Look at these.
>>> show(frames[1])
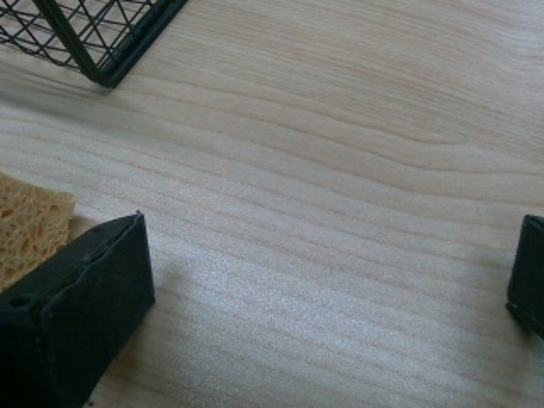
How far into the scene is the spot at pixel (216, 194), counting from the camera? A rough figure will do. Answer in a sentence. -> Looking through the camera, the spot at pixel (216, 194) is about 111 millimeters away.
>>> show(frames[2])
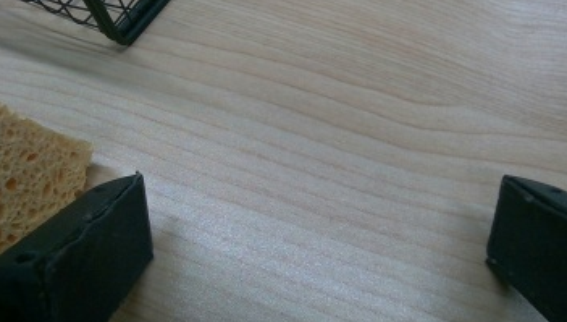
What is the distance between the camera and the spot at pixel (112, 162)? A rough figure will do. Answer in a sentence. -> The spot at pixel (112, 162) is at a depth of 110 millimeters.
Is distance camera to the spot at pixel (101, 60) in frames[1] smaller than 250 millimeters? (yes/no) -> Yes.
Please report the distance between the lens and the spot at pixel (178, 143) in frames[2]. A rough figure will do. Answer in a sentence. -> The distance between the camera and the spot at pixel (178, 143) in frames[2] comes out to 113 millimeters.
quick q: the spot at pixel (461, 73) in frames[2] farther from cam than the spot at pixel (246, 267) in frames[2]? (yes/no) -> Yes.
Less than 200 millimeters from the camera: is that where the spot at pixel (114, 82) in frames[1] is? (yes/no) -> Yes.
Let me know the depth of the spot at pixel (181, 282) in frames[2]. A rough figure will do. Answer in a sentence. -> The distance between the camera and the spot at pixel (181, 282) in frames[2] comes out to 94 millimeters.
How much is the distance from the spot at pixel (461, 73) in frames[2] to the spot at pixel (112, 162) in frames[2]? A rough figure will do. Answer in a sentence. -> Measured point to point, the spot at pixel (461, 73) in frames[2] and the spot at pixel (112, 162) in frames[2] are 121 millimeters apart.
